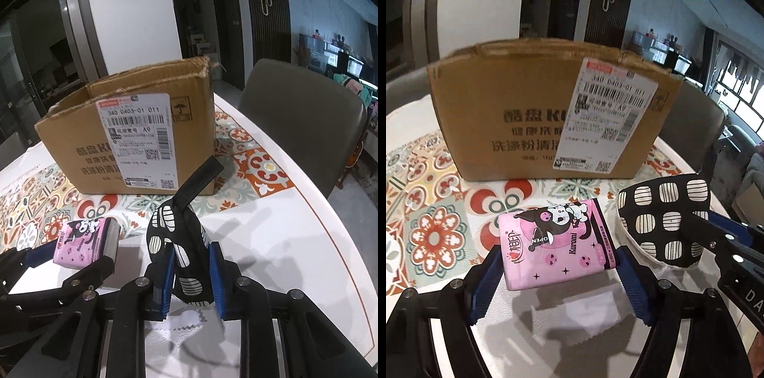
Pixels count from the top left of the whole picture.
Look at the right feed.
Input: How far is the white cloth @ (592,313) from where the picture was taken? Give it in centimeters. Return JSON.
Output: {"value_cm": 13.8}
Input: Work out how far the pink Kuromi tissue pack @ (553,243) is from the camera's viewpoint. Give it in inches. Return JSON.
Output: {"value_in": 4.3}
